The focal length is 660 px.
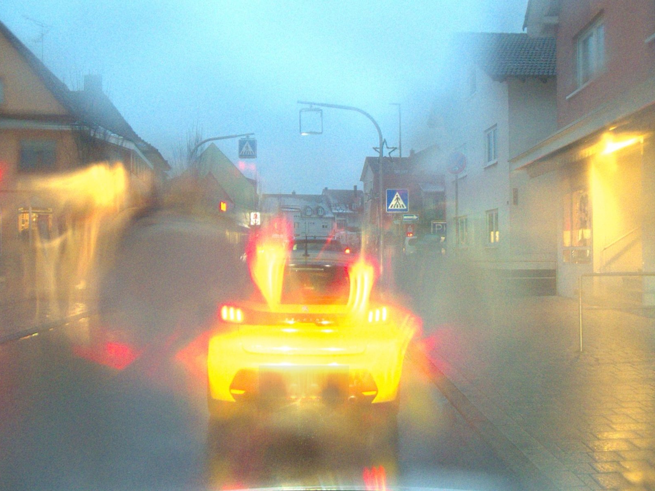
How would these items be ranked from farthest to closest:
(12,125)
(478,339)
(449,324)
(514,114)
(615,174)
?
(12,125), (514,114), (615,174), (449,324), (478,339)

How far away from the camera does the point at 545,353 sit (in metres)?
8.65

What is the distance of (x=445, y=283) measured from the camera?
22143mm

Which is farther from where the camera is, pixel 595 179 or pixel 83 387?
pixel 595 179

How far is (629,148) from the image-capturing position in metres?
12.9

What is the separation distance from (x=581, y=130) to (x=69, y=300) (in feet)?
43.6

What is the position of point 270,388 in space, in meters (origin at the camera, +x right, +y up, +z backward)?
(-0.45, -1.08, -5.25)

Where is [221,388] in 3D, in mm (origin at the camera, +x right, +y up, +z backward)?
(-844, -1083, -5257)

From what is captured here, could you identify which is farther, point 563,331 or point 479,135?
point 479,135

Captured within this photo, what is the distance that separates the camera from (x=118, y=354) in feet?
29.9

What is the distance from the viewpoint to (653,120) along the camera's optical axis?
10.2 metres

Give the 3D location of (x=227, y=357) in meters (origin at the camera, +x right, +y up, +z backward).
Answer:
(-0.81, -0.87, -5.38)

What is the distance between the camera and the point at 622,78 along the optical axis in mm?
13246

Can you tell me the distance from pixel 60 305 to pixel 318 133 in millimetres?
9969

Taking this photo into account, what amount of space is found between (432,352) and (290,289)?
4.37 metres

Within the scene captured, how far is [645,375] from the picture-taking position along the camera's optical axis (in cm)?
713

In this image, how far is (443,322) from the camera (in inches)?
482

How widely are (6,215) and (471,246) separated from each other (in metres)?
23.4

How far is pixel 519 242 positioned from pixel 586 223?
5914 millimetres

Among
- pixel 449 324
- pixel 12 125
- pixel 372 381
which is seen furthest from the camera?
pixel 12 125

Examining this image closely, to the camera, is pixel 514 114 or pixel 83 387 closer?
pixel 83 387

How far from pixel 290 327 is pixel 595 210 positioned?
10.6 meters

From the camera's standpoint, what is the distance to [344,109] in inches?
872
